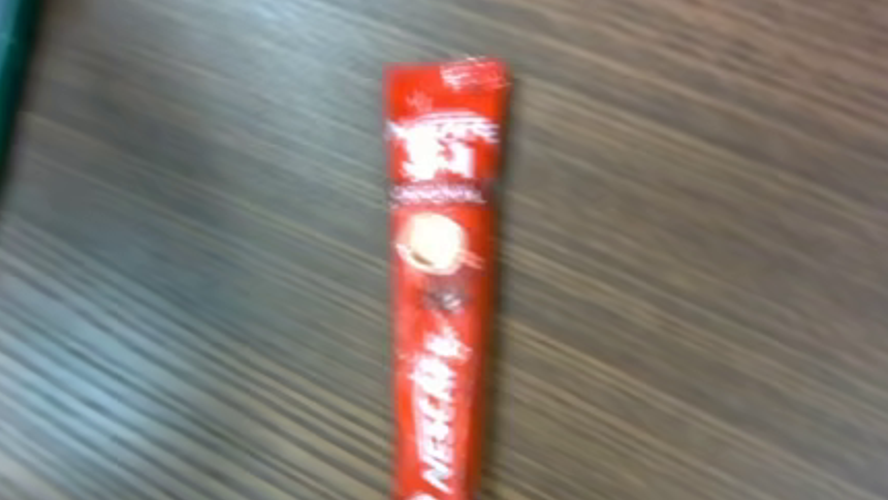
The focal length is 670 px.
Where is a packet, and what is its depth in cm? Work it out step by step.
Location: (445, 98)
Opposite edges: (393, 325), (490, 326)
Apparent size = √((490 - 393)² + (326 - 325)²) = 97 px
Actual size ≈ 2.8 cm
Distance from the camera = focal length × actual size / apparent size = 670 × 2.8 / 97 = 19.3 cm
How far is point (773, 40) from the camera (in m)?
0.166
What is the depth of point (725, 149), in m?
0.173
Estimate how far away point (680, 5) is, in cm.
17.2
